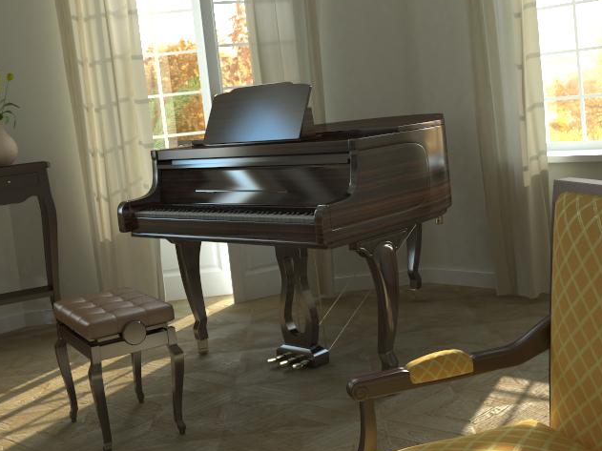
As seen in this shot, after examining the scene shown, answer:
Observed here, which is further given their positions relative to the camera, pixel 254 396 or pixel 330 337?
pixel 330 337

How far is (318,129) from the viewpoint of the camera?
4.43m

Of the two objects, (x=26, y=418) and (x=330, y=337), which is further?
(x=330, y=337)

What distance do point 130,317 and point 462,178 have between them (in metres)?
2.79

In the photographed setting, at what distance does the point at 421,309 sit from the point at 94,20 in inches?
110

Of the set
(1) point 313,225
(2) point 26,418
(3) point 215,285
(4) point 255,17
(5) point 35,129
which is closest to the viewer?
(1) point 313,225

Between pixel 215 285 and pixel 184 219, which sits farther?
pixel 215 285

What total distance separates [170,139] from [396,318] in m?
2.89

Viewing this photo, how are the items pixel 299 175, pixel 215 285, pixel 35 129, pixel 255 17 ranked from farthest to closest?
pixel 215 285
pixel 35 129
pixel 255 17
pixel 299 175

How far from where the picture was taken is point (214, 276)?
20.4ft

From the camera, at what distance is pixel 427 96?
562 cm

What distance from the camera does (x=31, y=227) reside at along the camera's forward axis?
231 inches

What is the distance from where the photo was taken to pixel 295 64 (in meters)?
5.55

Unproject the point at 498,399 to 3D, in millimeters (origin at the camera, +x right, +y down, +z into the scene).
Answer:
(835, 736, 3589)

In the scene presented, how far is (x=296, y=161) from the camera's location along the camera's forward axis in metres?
3.79

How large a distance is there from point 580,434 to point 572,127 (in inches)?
146

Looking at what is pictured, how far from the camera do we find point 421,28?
5.55 metres

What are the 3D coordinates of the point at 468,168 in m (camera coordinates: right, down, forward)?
(1.10, -0.37, 5.49)

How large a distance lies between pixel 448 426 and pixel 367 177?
1.06m

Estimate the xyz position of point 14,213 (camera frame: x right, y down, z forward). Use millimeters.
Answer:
(-1938, -89, 5859)

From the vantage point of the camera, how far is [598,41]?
501cm

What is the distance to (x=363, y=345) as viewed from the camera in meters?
4.59

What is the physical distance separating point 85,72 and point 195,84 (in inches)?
32.0
